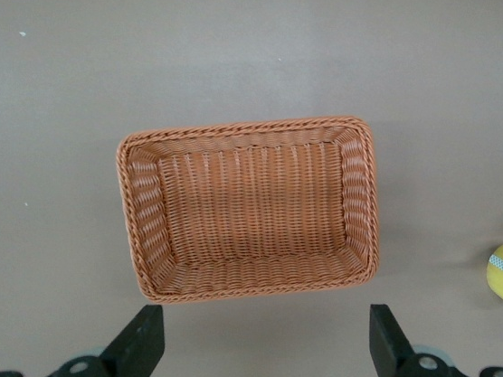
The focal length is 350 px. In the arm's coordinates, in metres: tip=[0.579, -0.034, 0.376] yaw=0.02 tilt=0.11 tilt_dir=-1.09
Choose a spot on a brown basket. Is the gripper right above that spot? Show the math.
Brown basket: pixel (246, 131)
Spot straight below the gripper: (271, 176)
Offset right in the picture ~ -0.030 m
Offset up in the picture ~ 0.071 m
Picture right, in the arm's axes = (cos(yaw), sin(yaw)) = (cos(0.02), sin(0.02)) = (1.000, 0.020)
Picture up, in the arm's axes = (-sin(yaw), cos(yaw)) = (-0.020, 1.000)
Move = offset right * picture right + offset up * picture up = -0.030 * (1.000, 0.020) + 0.071 * (-0.020, 1.000) = (-0.031, 0.070) m
Target = tip + move = (0.579, -0.034) + (-0.031, 0.070) = (0.548, 0.036) m
Distance to move = sqrt((-0.031)**2 + 0.070**2) = 0.077 m
Lined up (within 0.02 m)? 0.077 >= 0.02, so no
